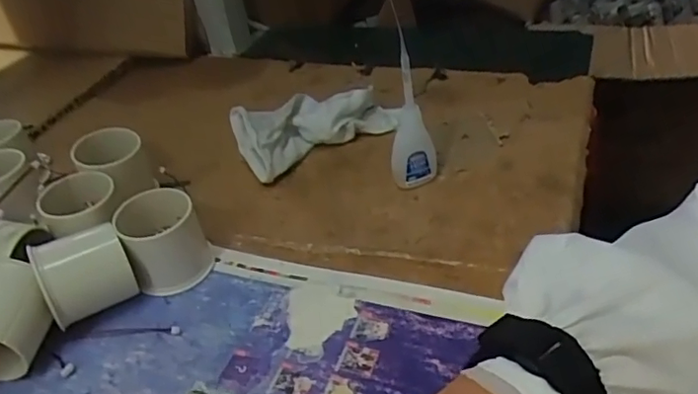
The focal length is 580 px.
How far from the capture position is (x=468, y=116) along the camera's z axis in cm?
51.9

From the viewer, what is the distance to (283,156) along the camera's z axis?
19.11 inches

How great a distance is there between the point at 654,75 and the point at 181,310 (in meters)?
0.975

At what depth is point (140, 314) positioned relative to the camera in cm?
37.2

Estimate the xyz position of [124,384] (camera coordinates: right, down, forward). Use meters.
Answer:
(-0.129, 0.108, 0.331)

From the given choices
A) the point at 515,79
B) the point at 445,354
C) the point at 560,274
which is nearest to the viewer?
the point at 560,274

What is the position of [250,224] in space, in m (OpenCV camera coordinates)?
(-0.074, 0.021, 0.430)

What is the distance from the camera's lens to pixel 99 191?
418mm

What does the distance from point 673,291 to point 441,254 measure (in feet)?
0.497

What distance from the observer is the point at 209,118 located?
24.15 inches

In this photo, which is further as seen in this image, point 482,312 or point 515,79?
point 515,79

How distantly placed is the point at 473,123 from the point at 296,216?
0.185 metres

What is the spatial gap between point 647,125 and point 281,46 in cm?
87.9

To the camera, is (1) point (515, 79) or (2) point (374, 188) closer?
(2) point (374, 188)

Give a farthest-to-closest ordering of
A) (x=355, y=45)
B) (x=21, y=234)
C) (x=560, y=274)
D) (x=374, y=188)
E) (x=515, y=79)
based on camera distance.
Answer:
(x=355, y=45), (x=515, y=79), (x=374, y=188), (x=21, y=234), (x=560, y=274)

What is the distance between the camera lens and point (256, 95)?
2.018 feet

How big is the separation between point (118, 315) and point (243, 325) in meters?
0.085

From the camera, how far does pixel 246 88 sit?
0.621 metres

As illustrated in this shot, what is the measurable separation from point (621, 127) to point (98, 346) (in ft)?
3.740

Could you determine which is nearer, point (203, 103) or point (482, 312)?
point (482, 312)

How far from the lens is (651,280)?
263mm

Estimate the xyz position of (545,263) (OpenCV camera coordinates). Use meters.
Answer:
(0.098, 0.033, 0.288)

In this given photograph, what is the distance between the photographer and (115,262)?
0.359m
